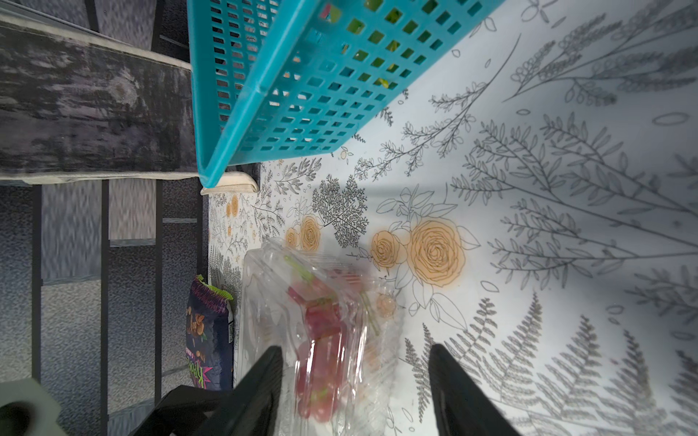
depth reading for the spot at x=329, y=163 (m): 0.239
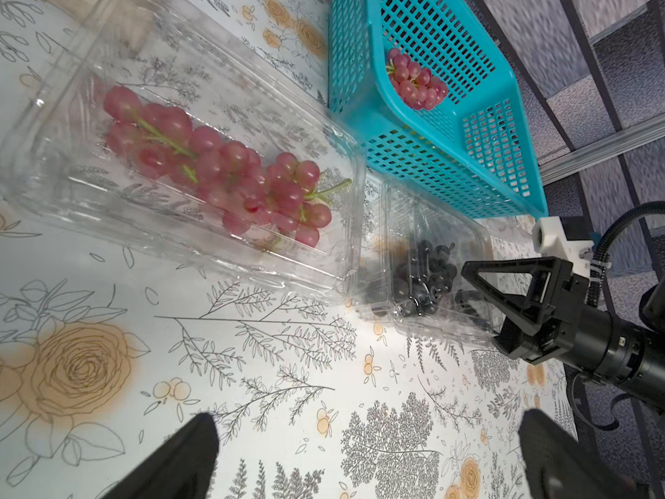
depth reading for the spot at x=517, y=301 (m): 0.265
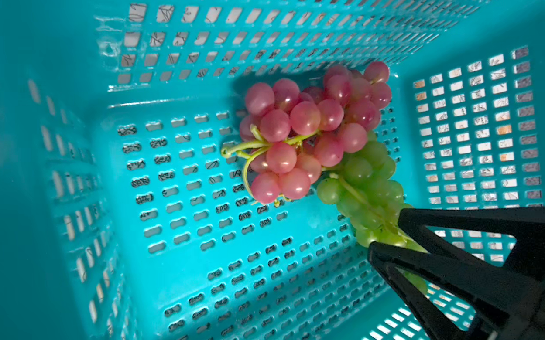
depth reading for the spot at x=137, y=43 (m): 0.123
